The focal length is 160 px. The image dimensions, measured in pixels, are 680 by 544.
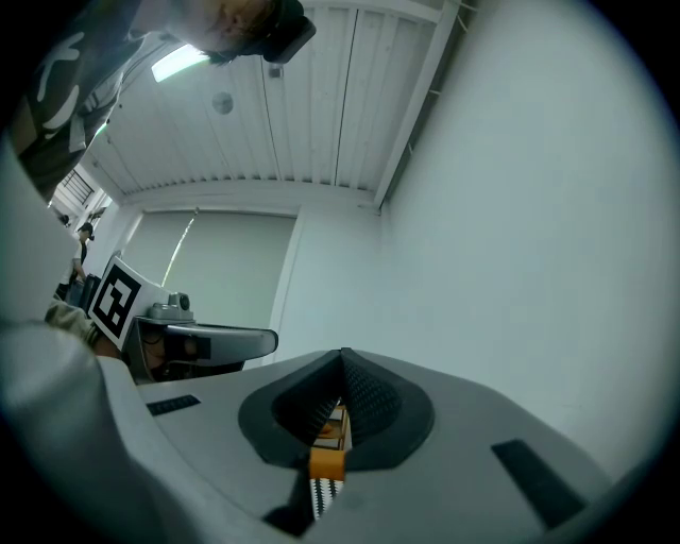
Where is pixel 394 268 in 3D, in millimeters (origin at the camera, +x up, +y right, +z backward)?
(23, 489, -1412)

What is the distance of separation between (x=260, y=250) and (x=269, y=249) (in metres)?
0.11

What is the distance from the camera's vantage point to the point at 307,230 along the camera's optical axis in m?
1.75

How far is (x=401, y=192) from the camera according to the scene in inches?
58.66

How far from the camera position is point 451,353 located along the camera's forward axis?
0.60 m

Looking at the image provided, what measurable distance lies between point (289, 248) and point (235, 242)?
0.82 m

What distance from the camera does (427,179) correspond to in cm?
100.1

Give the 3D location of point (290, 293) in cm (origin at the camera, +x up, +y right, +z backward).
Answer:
(-21.7, -47.3, -146.7)

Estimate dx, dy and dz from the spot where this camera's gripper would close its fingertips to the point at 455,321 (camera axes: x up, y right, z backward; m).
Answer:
(-0.178, 0.529, -0.518)

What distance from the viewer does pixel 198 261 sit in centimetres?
167.4

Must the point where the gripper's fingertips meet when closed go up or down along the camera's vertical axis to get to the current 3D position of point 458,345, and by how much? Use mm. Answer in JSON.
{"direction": "down", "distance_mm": 273}

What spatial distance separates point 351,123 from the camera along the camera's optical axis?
1.19 m

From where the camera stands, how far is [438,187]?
871 mm

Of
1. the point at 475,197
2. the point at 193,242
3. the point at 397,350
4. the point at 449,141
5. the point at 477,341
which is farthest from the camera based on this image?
the point at 193,242

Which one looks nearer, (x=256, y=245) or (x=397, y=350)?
(x=397, y=350)

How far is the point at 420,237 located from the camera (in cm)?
105.2

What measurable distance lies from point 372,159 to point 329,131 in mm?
540

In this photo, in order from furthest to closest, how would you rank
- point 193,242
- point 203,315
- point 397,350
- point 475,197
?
point 193,242 > point 203,315 > point 397,350 > point 475,197

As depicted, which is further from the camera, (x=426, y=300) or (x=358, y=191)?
(x=358, y=191)

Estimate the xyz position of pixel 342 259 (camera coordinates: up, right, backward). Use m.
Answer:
(0.114, 0.020, -1.649)

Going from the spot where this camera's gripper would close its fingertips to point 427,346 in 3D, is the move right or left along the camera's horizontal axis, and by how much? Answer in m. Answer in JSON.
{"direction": "right", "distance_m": 0.484}

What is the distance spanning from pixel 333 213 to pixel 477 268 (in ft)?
5.35

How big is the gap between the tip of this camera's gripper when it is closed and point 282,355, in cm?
142.7

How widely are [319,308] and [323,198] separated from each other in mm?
1319

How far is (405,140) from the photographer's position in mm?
1122

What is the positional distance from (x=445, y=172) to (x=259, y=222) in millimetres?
2064

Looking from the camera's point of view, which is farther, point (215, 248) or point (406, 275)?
point (215, 248)
